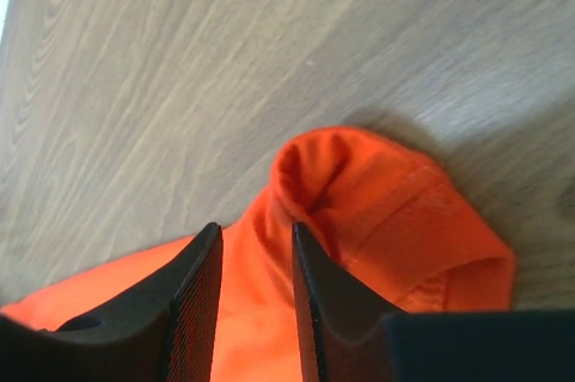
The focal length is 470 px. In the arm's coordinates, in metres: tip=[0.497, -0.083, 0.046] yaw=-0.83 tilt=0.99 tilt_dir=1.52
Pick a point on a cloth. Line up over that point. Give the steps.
Cloth: pixel (383, 209)
Going straight down, the gripper lands at: (287, 221)
Error right in the picture ≈ 0.031 m
Error up in the picture ≈ 0.009 m
Picture right, in the arm's axes = (cos(yaw), sin(yaw)) = (cos(-0.83), sin(-0.83)) = (0.675, -0.738)
Picture up, in the arm's axes = (-sin(yaw), cos(yaw)) = (0.738, 0.675)
Move = error right × picture right + error up × picture up = 0.031 × (0.675, -0.738) + 0.009 × (0.738, 0.675) = (0.028, -0.017) m
New position = tip + move = (0.497, -0.083) + (0.028, -0.017) = (0.525, -0.100) m
Distance to move = √(0.028² + (-0.017)²) = 0.033 m
Already lined up (within 0.02 m)? 0.033 ≥ 0.02, so no
